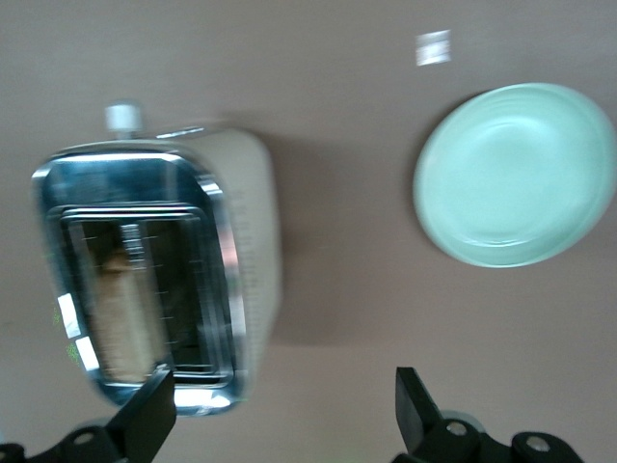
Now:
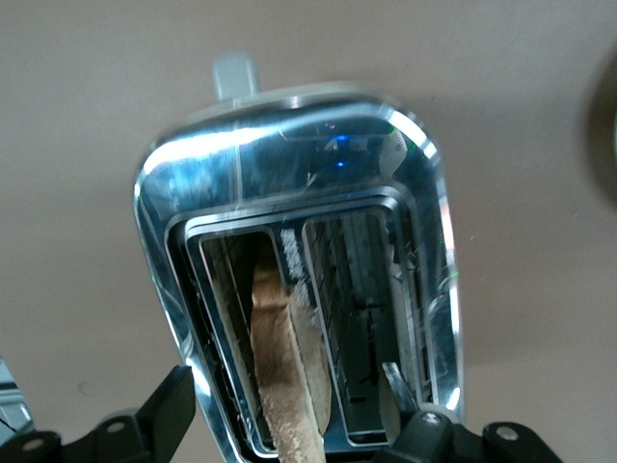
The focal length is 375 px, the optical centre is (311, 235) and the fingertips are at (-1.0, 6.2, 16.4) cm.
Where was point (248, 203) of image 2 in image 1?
[103, 203]
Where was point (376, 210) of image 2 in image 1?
[185, 221]
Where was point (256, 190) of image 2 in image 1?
[108, 196]
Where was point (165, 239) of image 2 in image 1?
[52, 218]
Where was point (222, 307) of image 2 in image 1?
[92, 267]
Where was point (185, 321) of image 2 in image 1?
[62, 273]
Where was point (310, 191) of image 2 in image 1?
[143, 202]
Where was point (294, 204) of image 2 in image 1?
[133, 208]
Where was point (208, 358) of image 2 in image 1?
[78, 299]
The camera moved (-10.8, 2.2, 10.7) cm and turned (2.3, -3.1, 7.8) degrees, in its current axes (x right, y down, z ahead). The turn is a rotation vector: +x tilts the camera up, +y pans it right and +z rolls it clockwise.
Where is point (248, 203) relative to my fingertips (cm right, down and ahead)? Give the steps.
Match in image 1: (103, 203)
Lens distortion: small
Corrected for the turn = (103, 203) rotated by (-2.3, 3.1, -7.8) degrees = (128, 245)
Disparity in x = 128 − 248 = -120 px
Pixels from centre = 128 − 311 = -183 px
Depth = (focal length × move right − pixels from centre × move ahead) ÷ disparity = (375 × (-10.8) − (-183) × 10.7) ÷ (-120) = (-4050 − (-1958.1)) ÷ (-120) = -2091.9 ÷ (-120) = 17.4 cm
Right of the camera = (x − centre x) × depth ÷ focal length = (248 − 311) × 17.4 ÷ 375 = -2.9 cm
Down from the camera = (y − centre y) × depth ÷ focal length = (203 − 235) × 17.4 ÷ 375 = -1.5 cm
Offset = (right, down, depth) − fingertips = (-2.9, -1.5, 17.4) − (-1.0, 6.2, 16.4) = (-1.9, -7.7, 1.0) cm
Would the fingertips close on that exact spot? no
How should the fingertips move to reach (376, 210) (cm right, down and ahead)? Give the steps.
Match in image 1: (185, 221)
Lens distortion: small
Corrected for the turn = (185, 221) rotated by (-2.3, 3.1, -7.8) degrees = (207, 252)
Disparity in x = 207 − 376 = -169 px
Pixels from centre = 207 − 311 = -104 px
Depth = (focal length × move right − pixels from centre × move ahead) ÷ disparity = (375 × (-10.8) − (-104) × 10.7) ÷ (-169) = (-4050 − (-1112.8)) ÷ (-169) = -2937.2 ÷ (-169) = 17.4 cm
Right of the camera = (x − centre x) × depth ÷ focal length = (376 − 311) × 17.4 ÷ 375 = 3.0 cm
Down from the camera = (y − centre y) × depth ÷ focal length = (210 − 235) × 17.4 ÷ 375 = -1.2 cm
Offset = (right, down, depth) − fingertips = (3.0, -1.2, 17.4) − (-1.0, 6.2, 16.4) = (4.0, -7.4, 1.0) cm
Would the fingertips close on that exact spot? no
